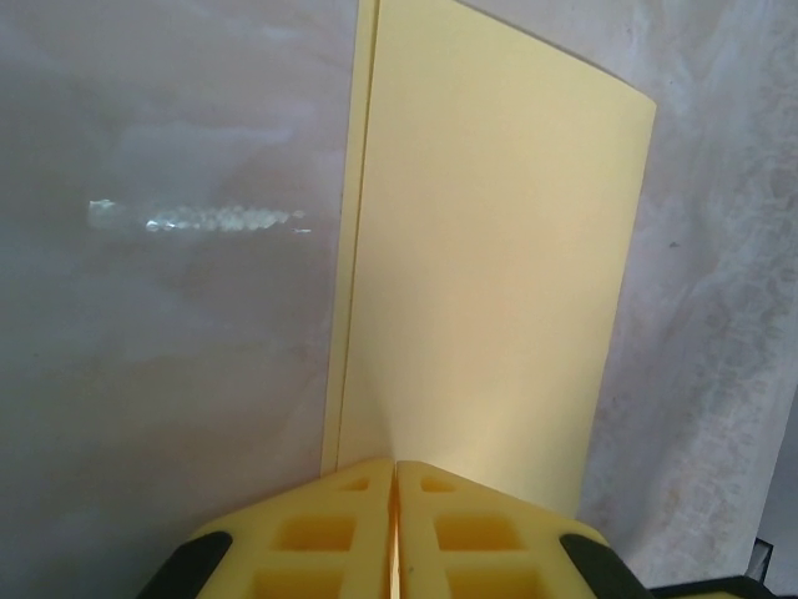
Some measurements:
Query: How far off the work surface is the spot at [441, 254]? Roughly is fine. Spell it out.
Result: Zero centimetres.
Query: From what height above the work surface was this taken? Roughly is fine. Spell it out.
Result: Six centimetres.
